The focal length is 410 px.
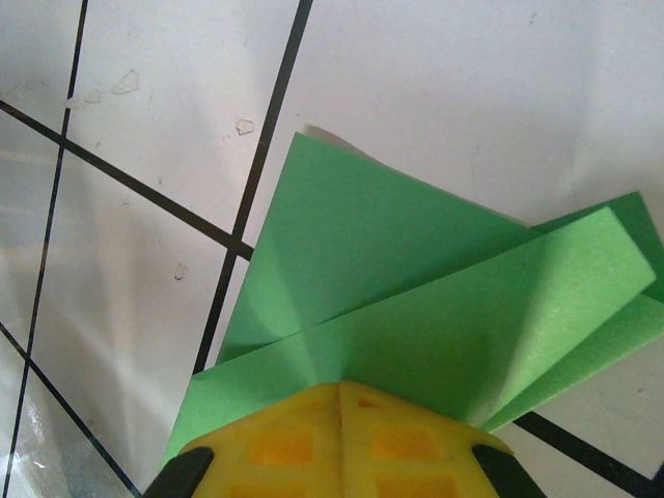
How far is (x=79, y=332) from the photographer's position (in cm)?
15.8

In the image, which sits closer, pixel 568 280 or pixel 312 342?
pixel 568 280

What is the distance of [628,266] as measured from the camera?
61 millimetres

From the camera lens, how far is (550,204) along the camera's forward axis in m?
0.071

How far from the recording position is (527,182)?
0.072m

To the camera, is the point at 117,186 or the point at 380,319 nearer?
the point at 380,319

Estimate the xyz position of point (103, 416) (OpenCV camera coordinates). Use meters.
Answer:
(-0.085, 0.061, 0.152)

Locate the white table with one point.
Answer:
[467, 93]

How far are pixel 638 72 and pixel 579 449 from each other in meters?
0.063

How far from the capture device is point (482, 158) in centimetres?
7.6

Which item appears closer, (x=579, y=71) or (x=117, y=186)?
(x=579, y=71)

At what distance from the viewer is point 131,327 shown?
5.48 inches

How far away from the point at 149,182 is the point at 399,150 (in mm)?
85

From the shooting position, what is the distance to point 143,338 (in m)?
0.135

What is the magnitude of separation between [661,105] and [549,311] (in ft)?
0.117

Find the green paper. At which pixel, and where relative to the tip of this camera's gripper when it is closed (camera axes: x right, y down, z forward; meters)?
(415, 301), offset (0.014, -0.025, -0.015)

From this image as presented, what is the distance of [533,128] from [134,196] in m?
0.119

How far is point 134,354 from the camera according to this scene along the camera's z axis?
0.139 metres

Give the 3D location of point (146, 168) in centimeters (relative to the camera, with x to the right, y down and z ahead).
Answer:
(-5.9, -2.7, 13.0)
